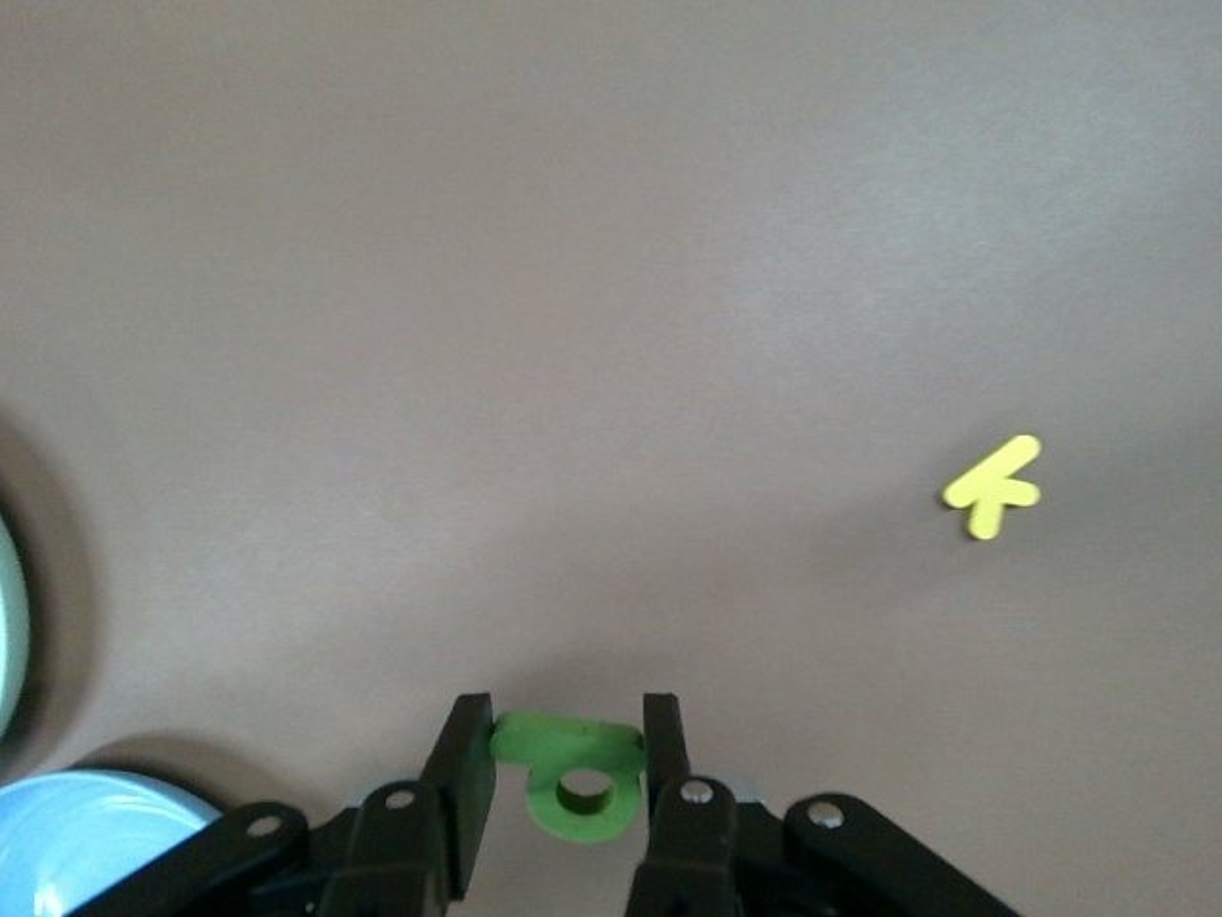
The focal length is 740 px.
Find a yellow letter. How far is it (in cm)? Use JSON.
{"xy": [993, 490], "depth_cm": 24.4}
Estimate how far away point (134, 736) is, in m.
0.33
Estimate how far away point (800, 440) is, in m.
0.26
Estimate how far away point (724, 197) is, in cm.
26.2
